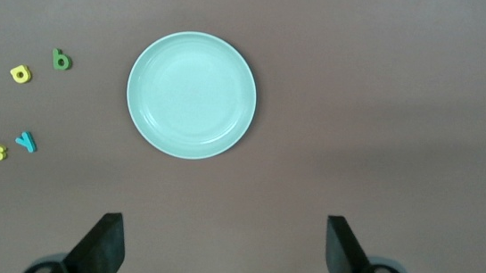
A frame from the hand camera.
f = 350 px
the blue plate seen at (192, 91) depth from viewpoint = 54.9 cm
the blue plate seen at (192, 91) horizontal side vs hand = left
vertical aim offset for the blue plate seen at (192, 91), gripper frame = 2.5 cm up
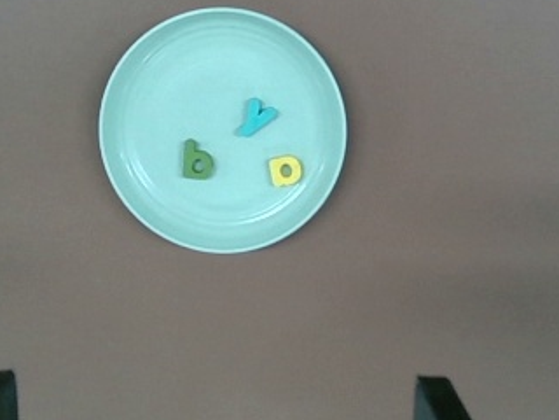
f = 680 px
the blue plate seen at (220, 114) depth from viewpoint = 55.9 cm
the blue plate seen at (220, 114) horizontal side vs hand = left
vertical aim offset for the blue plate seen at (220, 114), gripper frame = 3.8 cm up
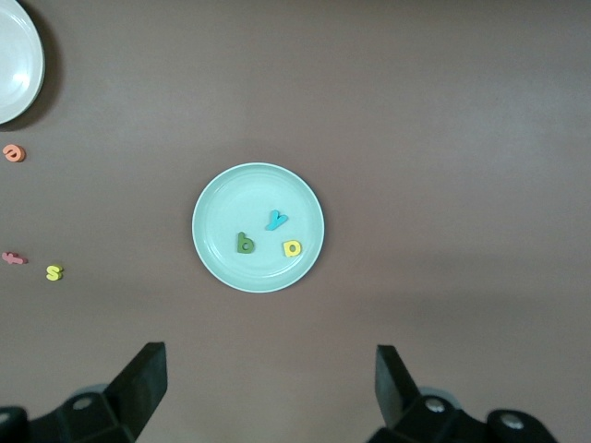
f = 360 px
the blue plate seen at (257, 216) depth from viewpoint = 55.4 cm
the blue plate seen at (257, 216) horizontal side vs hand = left
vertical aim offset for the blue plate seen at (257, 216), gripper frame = 2.4 cm up
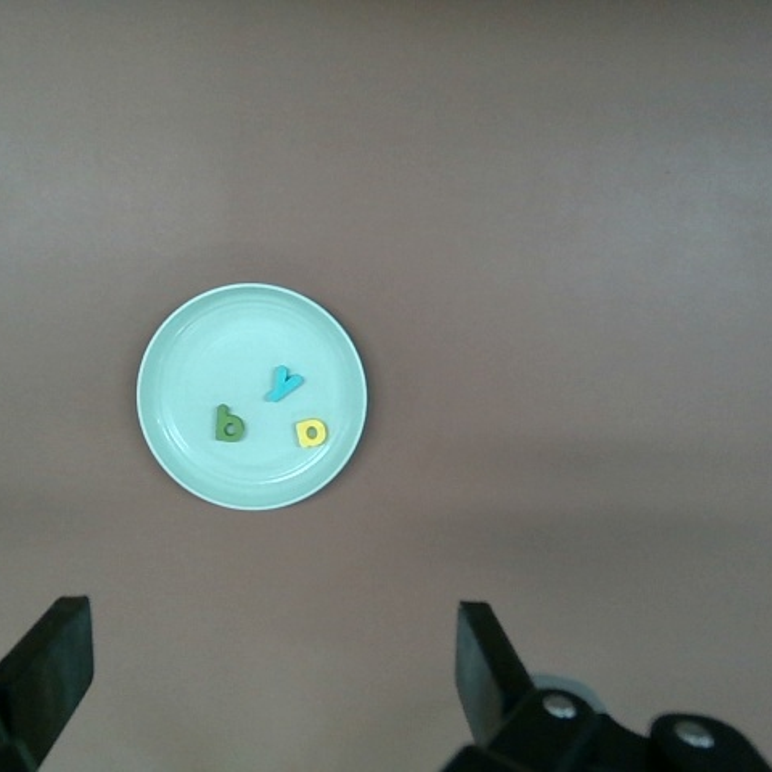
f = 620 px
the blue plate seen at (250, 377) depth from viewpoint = 55.4 cm
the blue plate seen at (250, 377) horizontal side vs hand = left
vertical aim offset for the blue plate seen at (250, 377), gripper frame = 2.4 cm up
